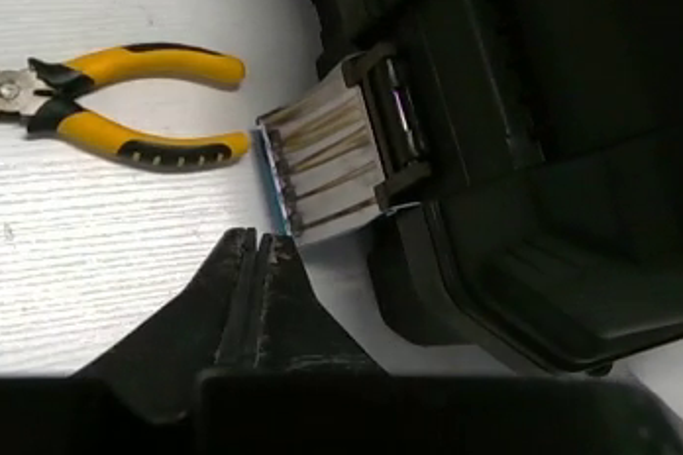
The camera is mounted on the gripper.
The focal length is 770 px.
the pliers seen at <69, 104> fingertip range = 206 millimetres
